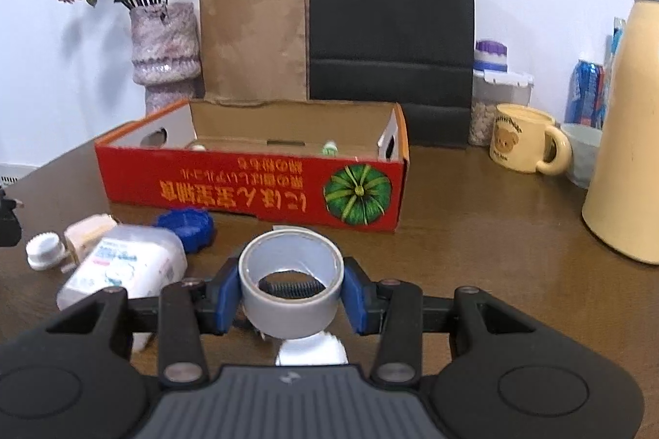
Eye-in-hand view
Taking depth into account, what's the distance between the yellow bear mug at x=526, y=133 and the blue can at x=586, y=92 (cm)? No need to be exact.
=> Around 25 cm
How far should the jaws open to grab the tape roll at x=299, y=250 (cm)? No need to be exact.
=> Around 4 cm
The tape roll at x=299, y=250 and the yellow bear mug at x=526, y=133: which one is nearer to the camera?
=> The tape roll
